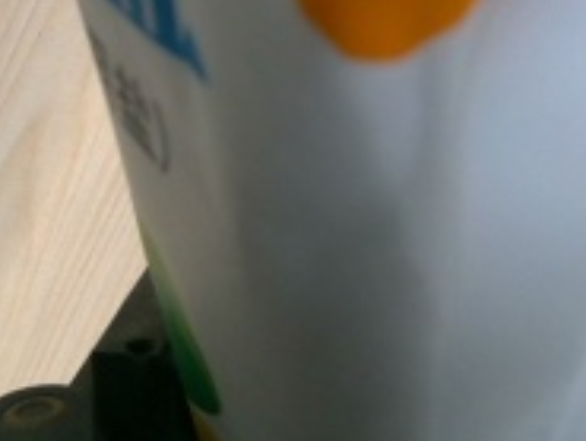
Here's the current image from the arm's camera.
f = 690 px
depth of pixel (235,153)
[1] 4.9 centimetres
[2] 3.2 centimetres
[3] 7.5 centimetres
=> [1]
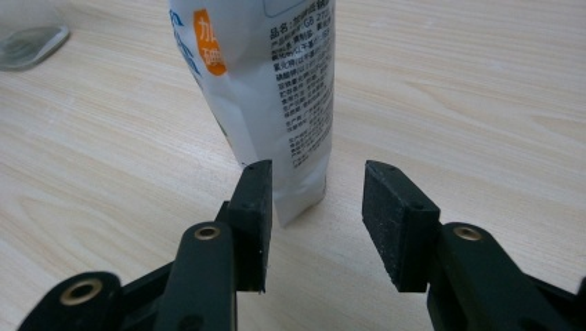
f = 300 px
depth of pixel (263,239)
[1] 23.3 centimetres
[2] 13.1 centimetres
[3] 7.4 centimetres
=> [3]
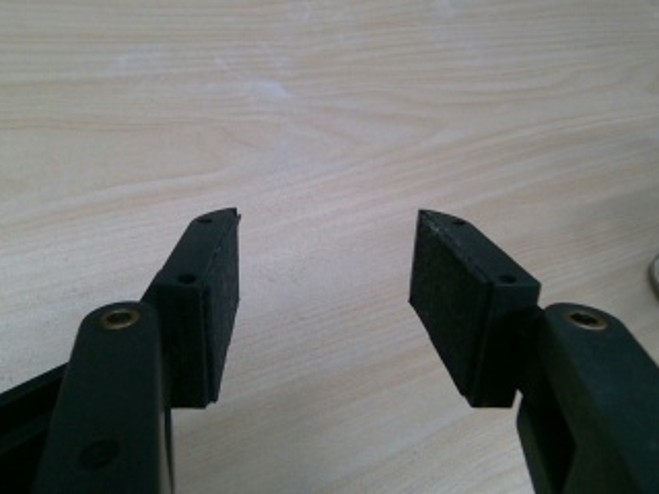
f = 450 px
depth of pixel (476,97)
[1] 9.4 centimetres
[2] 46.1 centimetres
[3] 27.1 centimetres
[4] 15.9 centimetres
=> [3]
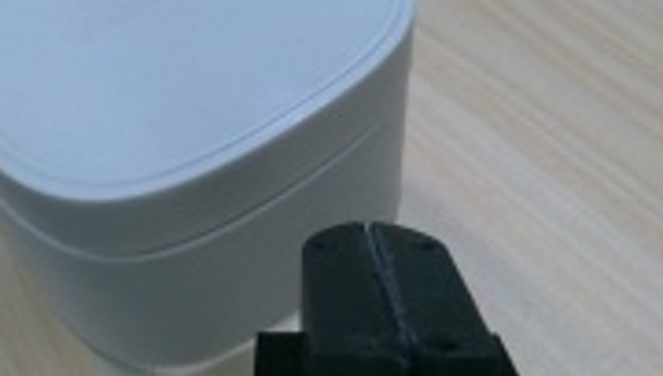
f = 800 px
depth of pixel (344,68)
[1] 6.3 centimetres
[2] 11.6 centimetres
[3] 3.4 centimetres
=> [2]
